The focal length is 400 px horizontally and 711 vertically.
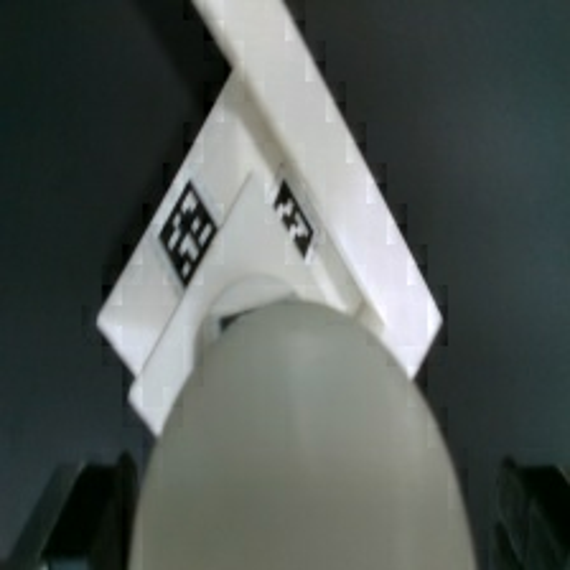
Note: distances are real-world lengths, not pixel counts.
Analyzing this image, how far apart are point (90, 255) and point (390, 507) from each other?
15.1 centimetres

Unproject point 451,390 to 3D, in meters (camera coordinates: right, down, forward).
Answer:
(0.089, 0.034, 0.220)

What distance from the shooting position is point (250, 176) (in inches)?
4.86

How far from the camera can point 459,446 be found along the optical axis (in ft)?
0.739

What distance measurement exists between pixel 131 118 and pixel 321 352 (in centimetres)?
13.2

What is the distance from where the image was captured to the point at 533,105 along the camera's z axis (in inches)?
8.30

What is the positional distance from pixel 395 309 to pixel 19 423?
0.167m

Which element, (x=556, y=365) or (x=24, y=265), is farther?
(x=556, y=365)

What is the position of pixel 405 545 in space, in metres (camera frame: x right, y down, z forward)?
(0.020, 0.025, 0.069)

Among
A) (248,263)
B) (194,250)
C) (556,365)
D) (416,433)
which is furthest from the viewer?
(556,365)

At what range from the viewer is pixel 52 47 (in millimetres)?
164

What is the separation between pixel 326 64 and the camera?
0.613 ft

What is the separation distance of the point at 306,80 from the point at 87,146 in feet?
0.307

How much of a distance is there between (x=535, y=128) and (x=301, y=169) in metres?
0.138

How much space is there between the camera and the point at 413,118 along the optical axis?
198 millimetres

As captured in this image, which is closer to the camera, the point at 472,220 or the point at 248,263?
the point at 248,263

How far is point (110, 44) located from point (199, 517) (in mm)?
139

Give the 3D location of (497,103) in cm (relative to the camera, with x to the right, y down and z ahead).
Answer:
(10.6, -5.1, 20.6)

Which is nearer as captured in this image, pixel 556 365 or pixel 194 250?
pixel 194 250

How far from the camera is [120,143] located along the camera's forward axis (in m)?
0.173

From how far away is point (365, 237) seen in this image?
16.7cm

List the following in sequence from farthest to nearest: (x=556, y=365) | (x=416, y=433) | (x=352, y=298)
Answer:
(x=556, y=365) > (x=352, y=298) > (x=416, y=433)

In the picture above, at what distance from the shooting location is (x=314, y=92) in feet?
0.510
